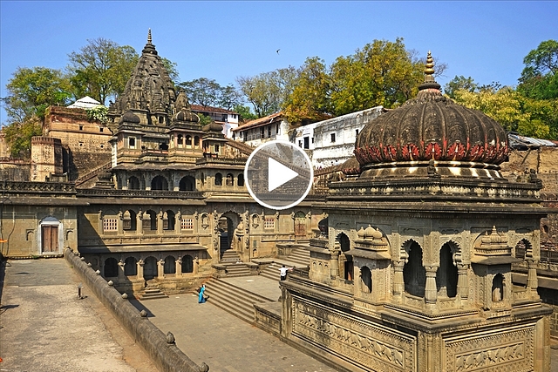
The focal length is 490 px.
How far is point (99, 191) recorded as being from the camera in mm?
27469

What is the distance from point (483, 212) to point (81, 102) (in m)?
49.1

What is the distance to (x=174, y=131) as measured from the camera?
37.7 m

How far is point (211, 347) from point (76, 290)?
6788 millimetres

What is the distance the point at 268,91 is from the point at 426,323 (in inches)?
2415

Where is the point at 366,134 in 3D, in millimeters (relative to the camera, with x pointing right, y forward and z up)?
(3024, 16844, 1775)

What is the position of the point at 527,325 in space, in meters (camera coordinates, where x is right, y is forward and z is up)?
(7.26, 14.28, -4.08)

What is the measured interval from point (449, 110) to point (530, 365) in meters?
7.97

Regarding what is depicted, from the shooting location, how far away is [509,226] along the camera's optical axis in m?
14.5

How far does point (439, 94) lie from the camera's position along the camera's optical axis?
16.5 m

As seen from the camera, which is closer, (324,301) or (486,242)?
(486,242)

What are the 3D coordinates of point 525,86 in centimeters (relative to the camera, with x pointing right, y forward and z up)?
(2660, 5272, 1073)

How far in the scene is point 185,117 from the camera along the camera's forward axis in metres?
38.6

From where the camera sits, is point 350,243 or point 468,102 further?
point 468,102

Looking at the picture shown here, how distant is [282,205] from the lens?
114 ft

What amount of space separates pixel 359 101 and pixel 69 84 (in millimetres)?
34989

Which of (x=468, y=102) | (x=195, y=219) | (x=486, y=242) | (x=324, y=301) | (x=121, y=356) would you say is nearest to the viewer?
(x=121, y=356)

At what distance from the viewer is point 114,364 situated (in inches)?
331

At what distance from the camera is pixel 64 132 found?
159ft

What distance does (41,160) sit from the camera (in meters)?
43.0

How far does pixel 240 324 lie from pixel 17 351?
14.3m

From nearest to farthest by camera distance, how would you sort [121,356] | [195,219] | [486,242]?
[121,356], [486,242], [195,219]
